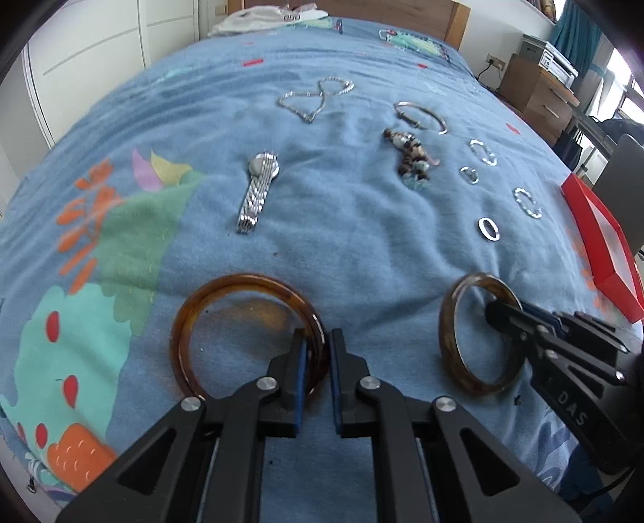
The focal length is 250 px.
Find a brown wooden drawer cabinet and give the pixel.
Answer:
[539,96]

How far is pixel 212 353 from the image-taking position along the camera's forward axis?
0.350 feet

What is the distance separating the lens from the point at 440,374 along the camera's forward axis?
0.355 feet

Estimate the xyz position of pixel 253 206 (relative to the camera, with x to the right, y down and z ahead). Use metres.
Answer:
(-0.041, -0.040, 0.148)

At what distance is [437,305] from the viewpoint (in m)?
0.126

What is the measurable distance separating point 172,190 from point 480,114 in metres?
0.515

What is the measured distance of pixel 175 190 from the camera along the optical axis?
0.149 metres

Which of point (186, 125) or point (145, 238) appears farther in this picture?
point (186, 125)

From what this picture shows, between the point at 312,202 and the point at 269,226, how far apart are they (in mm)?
31

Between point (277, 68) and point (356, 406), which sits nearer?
point (356, 406)

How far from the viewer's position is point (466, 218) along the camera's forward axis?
0.160 m

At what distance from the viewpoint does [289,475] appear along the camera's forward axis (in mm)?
82

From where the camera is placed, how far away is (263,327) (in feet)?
0.384

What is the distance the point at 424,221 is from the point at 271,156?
0.393 ft

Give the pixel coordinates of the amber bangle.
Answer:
(226, 290)

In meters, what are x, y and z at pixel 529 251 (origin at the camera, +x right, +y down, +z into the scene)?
(0.177, -0.017, 0.150)

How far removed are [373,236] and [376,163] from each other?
0.074m

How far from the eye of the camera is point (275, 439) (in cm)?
9.2

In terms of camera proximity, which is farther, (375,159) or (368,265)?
(375,159)
